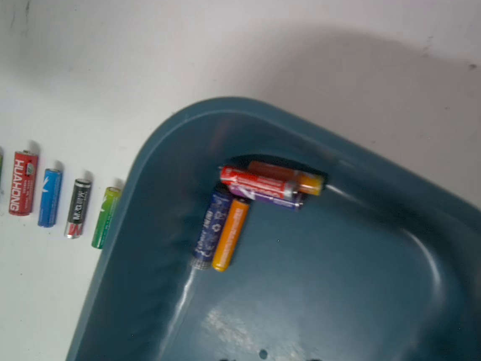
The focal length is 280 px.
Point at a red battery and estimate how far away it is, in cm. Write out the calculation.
Position in the image: (25, 166)
Edge pixels: (19, 215), (27, 150)
Size in pixels = √((27 - 19)² + (215 - 150)²) = 65 px
Physical size ≈ 4.9 cm
Depth = focal length × physical size / size in pixels = 280 × 4.9 / 65 = 21.1 cm
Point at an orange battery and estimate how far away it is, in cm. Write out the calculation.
Position in the image: (238, 212)
Edge pixels: (218, 270), (242, 198)
Size in pixels = √((242 - 218)² + (270 - 198)²) = 76 px
Physical size ≈ 4.4 cm
Depth = focal length × physical size / size in pixels = 280 × 4.4 / 76 = 16.2 cm
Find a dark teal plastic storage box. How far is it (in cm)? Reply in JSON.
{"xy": [386, 284], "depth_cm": 15.2}
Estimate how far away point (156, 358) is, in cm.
19.9
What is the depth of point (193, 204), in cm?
16.5
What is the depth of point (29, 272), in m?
0.237
